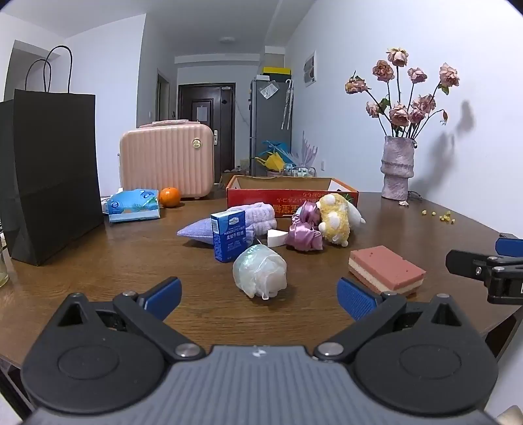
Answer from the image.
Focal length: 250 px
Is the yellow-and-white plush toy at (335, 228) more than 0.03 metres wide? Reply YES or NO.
YES
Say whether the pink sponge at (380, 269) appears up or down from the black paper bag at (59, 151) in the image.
down
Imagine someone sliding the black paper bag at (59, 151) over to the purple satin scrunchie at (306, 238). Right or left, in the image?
right
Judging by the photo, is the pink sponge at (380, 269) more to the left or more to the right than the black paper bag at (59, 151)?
right
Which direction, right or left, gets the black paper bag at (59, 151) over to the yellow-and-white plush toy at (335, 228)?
right
